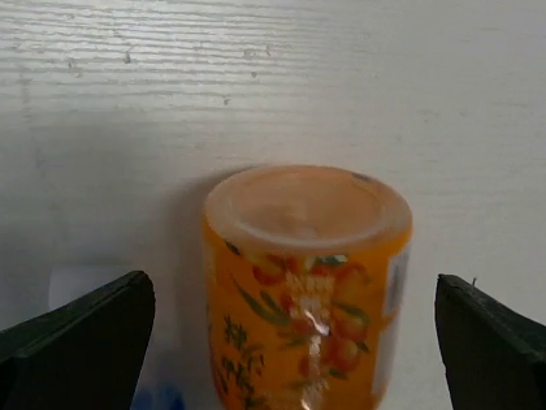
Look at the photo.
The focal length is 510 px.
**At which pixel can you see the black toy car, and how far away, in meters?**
not in view

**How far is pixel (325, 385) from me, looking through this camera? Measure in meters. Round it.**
around 0.15 m

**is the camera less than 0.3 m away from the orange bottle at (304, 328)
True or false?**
true

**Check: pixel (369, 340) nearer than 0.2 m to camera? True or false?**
true

